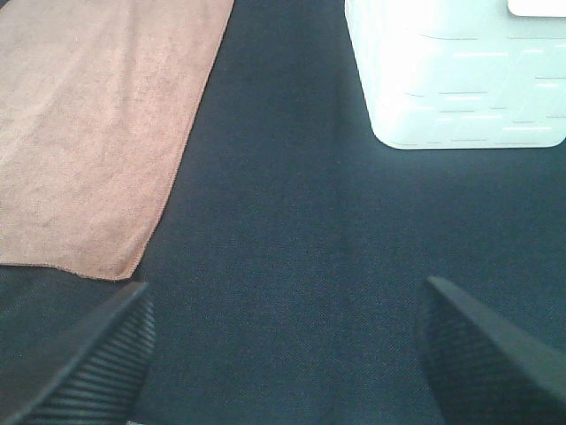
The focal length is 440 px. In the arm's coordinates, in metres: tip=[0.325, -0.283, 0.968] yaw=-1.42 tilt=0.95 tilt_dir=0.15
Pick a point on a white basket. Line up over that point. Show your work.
White basket: at (452, 80)
Where the gripper would land: (274, 421)
Offset right in the picture ≈ 0.154 m
Offset up in the picture ≈ 0.260 m
Picture right, in the arm's axes = (cos(yaw), sin(yaw)) = (cos(-1.42), sin(-1.42)) = (0.150, -0.989)
Picture up, in the arm's axes = (-sin(yaw), cos(yaw)) = (0.989, 0.150)
Move = offset right × picture right + offset up × picture up = 0.154 × (0.150, -0.989) + 0.260 × (0.989, 0.150) = (0.280, -0.113) m
Goal = tip + move = (0.325, -0.283) + (0.280, -0.113) = (0.605, -0.396) m
Length of the move = √(0.280² + (-0.113)²) = 0.302 m
Lined up to begin with (within 0.02 m)? 0.302 ≥ 0.02, so no
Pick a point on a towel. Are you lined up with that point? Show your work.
Towel: at (96, 125)
Where the gripper would land: (274, 421)
Offset right in the picture ≈ -0.191 m
Offset up in the picture ≈ 0.288 m
Picture right, in the arm's axes = (cos(yaw), sin(yaw)) = (cos(-1.42), sin(-1.42)) = (0.150, -0.989)
Picture up, in the arm's axes = (-sin(yaw), cos(yaw)) = (0.989, 0.150)
Move = offset right × picture right + offset up × picture up = -0.191 × (0.150, -0.989) + 0.288 × (0.989, 0.150) = (0.256, 0.232) m
Goal = tip + move = (0.325, -0.283) + (0.256, 0.232) = (0.581, -0.051) m
Length of the move = √(0.256² + 0.232²) = 0.345 m
Lined up (within 0.02 m)? 0.345 ≥ 0.02, so no
